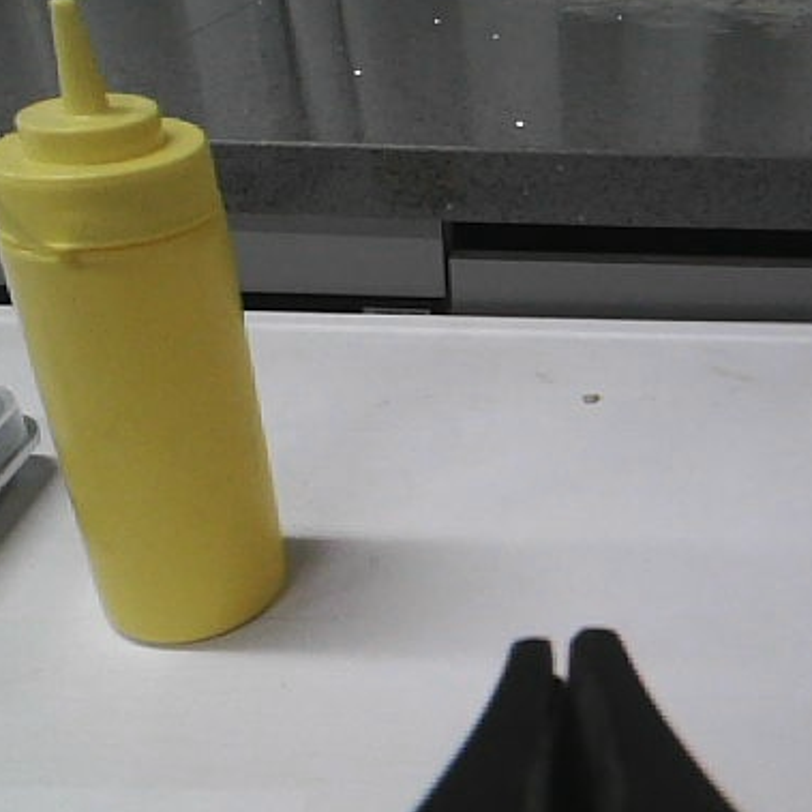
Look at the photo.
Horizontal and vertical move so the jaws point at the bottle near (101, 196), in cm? Roughly 12.5 cm to the left and 3.0 cm up.
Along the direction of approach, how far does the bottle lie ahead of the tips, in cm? About 18.2 cm along the axis.
